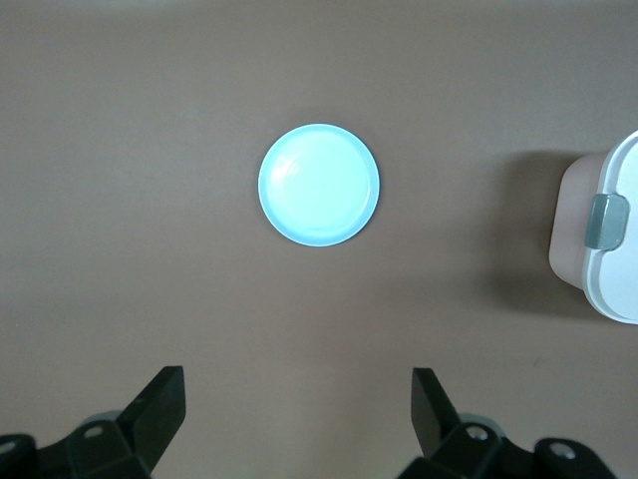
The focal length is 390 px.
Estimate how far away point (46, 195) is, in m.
0.628
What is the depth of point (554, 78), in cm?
57.6
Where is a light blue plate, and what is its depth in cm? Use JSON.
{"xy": [320, 174], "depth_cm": 60.1}
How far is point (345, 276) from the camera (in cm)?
62.8
